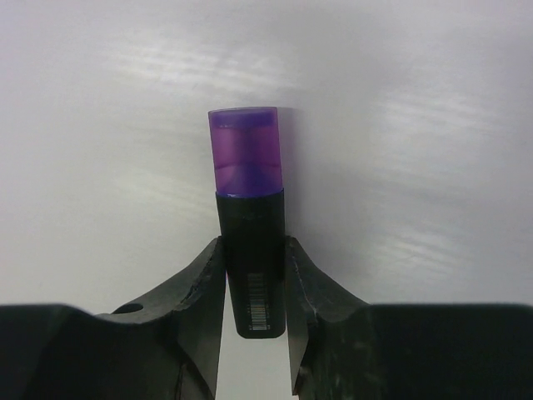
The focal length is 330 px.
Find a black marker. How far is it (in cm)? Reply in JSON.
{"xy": [245, 135], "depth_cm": 11.7}
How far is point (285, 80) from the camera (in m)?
0.130
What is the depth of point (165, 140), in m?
0.150
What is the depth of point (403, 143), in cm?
12.8
